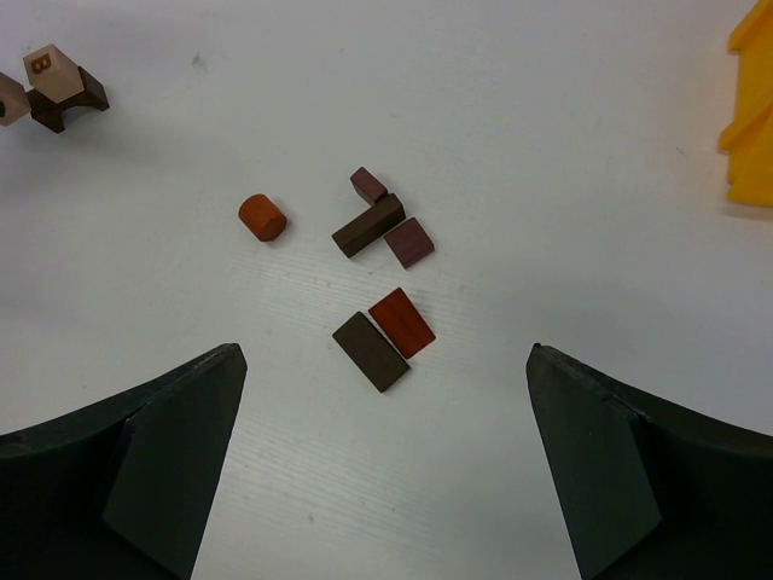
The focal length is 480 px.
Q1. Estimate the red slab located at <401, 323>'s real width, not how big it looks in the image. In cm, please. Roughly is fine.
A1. My estimate is 3 cm.

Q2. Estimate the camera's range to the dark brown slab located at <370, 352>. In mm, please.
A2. 364 mm.

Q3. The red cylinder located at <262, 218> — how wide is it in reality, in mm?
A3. Looks like 39 mm.

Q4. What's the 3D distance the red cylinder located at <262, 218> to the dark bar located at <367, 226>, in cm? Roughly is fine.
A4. The distance is about 9 cm.

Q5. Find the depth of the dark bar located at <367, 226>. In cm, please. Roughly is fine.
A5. It's roughly 37 cm from the lens.

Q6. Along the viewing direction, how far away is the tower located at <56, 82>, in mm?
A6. I'd say 407 mm.

